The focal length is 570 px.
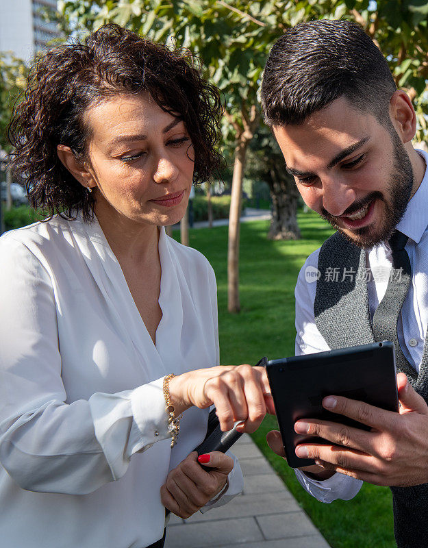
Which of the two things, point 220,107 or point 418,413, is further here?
point 220,107

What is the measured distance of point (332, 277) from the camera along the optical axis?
2.09 meters

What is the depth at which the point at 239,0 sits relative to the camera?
18.2 ft

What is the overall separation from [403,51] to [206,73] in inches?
81.0

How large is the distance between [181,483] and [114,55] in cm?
136

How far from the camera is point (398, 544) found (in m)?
1.85

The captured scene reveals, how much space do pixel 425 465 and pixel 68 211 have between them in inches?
52.8

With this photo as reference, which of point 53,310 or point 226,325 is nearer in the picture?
point 53,310

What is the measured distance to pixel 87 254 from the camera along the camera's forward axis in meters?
1.77

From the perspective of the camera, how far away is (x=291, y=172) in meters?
1.89

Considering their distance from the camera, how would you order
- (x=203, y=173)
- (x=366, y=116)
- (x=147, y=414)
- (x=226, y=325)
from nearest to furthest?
(x=147, y=414)
(x=366, y=116)
(x=203, y=173)
(x=226, y=325)

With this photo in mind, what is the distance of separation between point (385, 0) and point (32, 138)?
330cm

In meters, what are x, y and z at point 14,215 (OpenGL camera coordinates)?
(-6.60, 1.94, -18.81)

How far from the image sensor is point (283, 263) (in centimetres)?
1397

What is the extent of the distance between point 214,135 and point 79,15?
4740 millimetres

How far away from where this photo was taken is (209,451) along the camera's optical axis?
1.79 meters

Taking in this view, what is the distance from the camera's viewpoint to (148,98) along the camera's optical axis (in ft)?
5.83

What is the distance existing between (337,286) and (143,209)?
75 centimetres

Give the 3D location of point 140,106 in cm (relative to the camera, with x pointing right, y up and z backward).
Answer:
(-23, 51, -175)

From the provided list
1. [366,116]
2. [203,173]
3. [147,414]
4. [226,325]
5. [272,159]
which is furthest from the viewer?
[272,159]

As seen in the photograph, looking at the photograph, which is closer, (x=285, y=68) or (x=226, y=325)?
(x=285, y=68)

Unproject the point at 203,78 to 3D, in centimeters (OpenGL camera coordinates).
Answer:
(-4, 74, -214)

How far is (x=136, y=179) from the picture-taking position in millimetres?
1776
